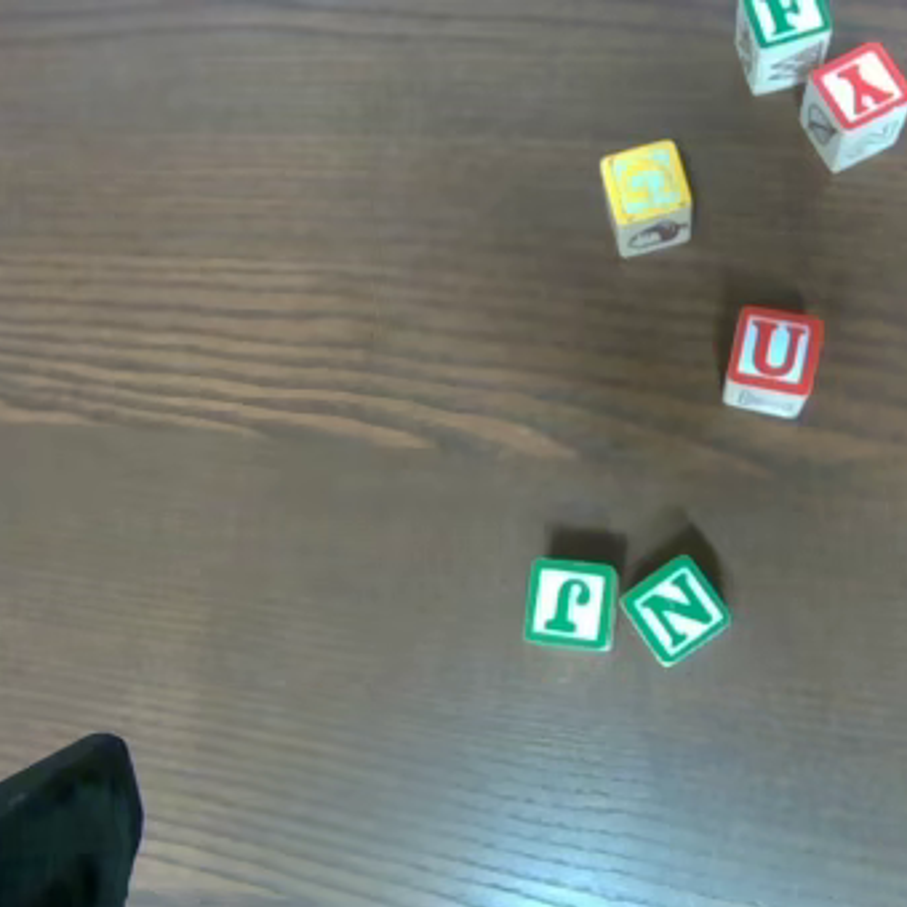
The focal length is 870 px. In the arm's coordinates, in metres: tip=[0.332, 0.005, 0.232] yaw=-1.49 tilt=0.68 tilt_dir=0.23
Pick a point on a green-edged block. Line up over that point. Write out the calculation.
Green-edged block: at (676, 609)
Spot straight below the gripper: (620, 707)
Offset right in the picture ≈ 0.021 m
Offset up in the picture ≈ 0.034 m
Picture right, in the arm's axes = (cos(yaw), sin(yaw)) = (cos(-1.49), sin(-1.49)) = (0.081, -0.997)
Picture up, in the arm's axes = (-sin(yaw), cos(yaw)) = (0.997, 0.081)
Move = offset right * picture right + offset up * picture up = 0.021 * (0.081, -0.997) + 0.034 * (0.997, 0.081) = (0.036, -0.018) m
Target = tip + move = (0.332, 0.005) + (0.036, -0.018) = (0.368, -0.013) m
Distance to move = sqrt(0.036^2 + (-0.018)^2) = 0.040 m
Lined up already (within 0.02 m)? 0.040 >= 0.02, so no
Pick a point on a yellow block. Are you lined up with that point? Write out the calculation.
Yellow block: at (644, 182)
Spot straight below the gripper: (620, 707)
Offset right in the picture ≈ 0.013 m
Offset up in the picture ≈ 0.199 m
Picture right, in the arm's axes = (cos(yaw), sin(yaw)) = (cos(-1.49), sin(-1.49)) = (0.081, -0.997)
Picture up, in the arm's axes = (-sin(yaw), cos(yaw)) = (0.997, 0.081)
Move = offset right * picture right + offset up * picture up = 0.013 * (0.081, -0.997) + 0.199 * (0.997, 0.081) = (0.199, 0.003) m
Target = tip + move = (0.332, 0.005) + (0.199, 0.003) = (0.531, 0.008) m
Distance to move = sqrt(0.199^2 + 0.003^2) = 0.199 m
Lined up (within 0.02 m)? 0.199 >= 0.02, so no
